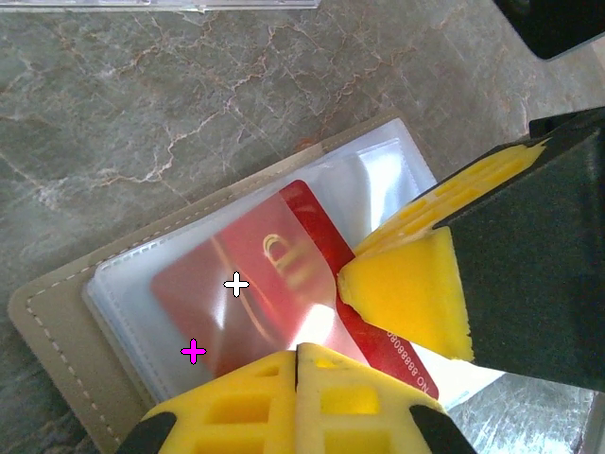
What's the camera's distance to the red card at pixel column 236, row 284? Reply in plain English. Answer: Roughly 96 millimetres from the viewpoint.
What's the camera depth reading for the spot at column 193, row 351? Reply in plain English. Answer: Maybe 87 millimetres.
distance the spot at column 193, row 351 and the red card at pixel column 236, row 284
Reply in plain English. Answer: Best guess: 19 millimetres.
